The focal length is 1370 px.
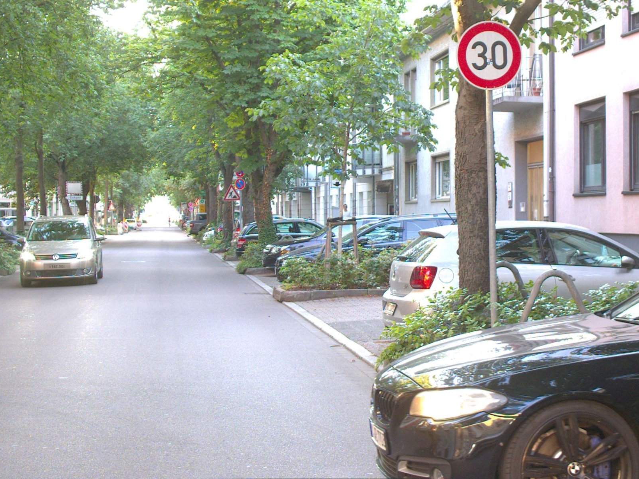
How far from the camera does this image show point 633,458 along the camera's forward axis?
648cm

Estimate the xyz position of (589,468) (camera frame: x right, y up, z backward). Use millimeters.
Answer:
(1287, -1083, -6519)

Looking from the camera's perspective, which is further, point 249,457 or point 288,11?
point 288,11

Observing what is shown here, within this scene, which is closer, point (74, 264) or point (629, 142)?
point (629, 142)

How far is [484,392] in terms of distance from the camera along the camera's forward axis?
6554 millimetres

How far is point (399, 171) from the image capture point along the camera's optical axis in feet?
179

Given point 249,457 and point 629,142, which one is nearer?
point 249,457

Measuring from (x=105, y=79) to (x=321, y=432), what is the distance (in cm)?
3958

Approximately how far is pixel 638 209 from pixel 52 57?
58.3ft

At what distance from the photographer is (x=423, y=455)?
669 centimetres

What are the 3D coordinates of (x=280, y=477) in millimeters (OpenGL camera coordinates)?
(-234, -1405, -8144)

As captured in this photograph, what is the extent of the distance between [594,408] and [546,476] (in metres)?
0.39

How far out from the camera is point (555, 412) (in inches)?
252

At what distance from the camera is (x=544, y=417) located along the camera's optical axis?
6429 mm

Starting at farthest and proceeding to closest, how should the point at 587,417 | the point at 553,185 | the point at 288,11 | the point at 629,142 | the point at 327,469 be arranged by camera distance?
the point at 288,11
the point at 553,185
the point at 629,142
the point at 327,469
the point at 587,417

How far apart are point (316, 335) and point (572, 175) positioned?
13.6 metres

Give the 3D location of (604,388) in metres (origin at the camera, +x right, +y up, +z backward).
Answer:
(1.35, -0.70, -6.49)

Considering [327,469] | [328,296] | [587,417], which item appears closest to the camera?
[587,417]

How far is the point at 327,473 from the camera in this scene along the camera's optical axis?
8276mm

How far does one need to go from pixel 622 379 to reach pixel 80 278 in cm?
2889

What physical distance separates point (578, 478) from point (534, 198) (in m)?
28.7

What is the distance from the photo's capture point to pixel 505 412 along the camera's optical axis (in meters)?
6.49

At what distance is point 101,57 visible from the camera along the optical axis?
42838 millimetres
